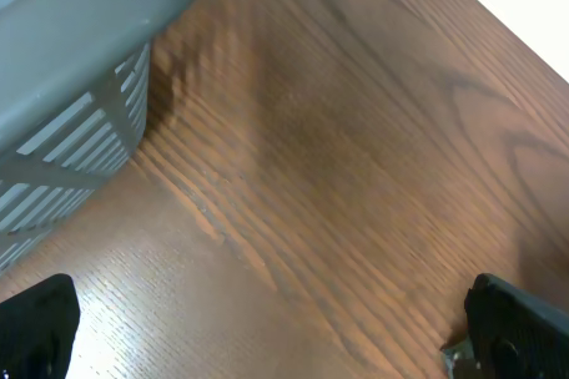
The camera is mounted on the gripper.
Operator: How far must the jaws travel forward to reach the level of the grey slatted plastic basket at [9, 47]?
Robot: about 1.1 cm
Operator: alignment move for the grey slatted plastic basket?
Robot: left by 5.1 cm and up by 5.6 cm
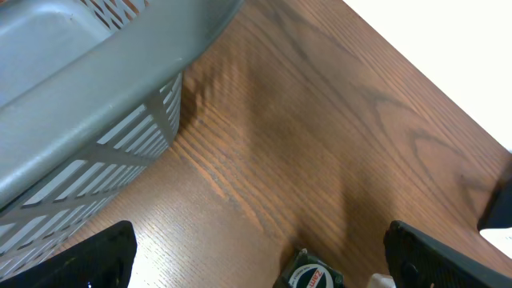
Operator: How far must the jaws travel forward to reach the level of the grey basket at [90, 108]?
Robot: about 0.6 cm
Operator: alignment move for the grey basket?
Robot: left by 5.1 cm and up by 4.7 cm
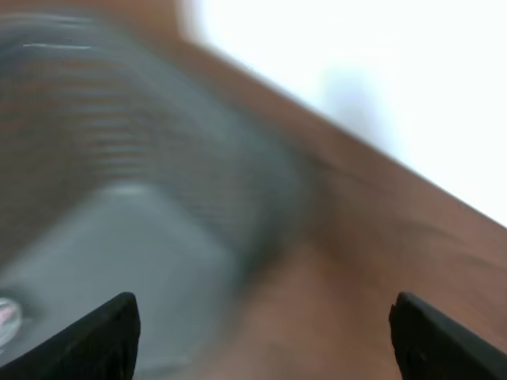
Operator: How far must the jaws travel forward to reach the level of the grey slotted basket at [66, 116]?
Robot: about 29.6 cm
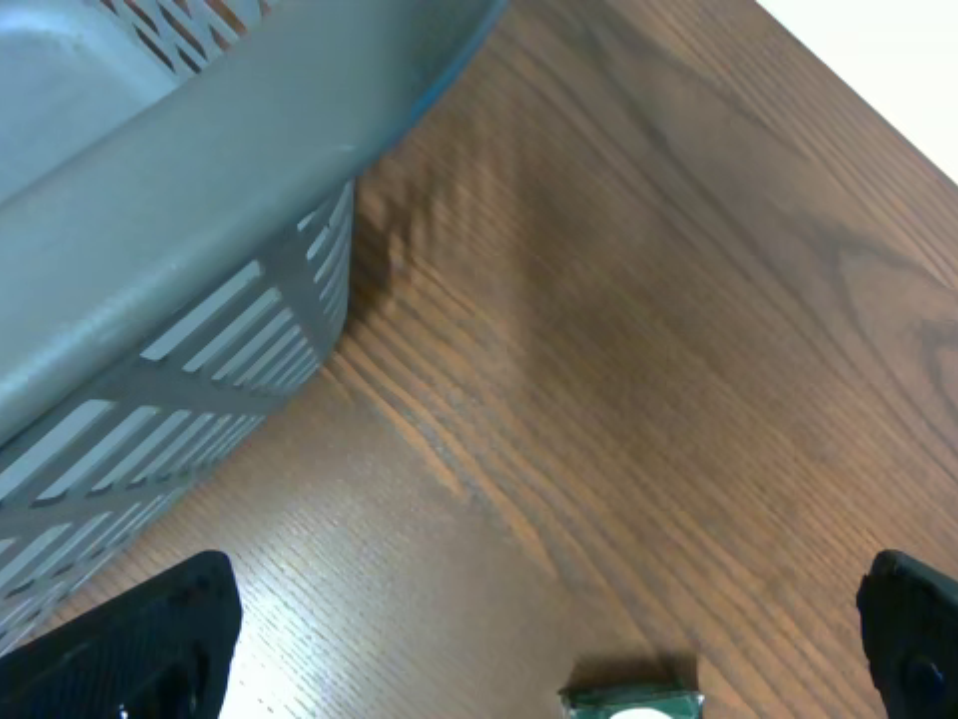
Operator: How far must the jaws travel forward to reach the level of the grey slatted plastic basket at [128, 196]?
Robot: about 1.1 cm
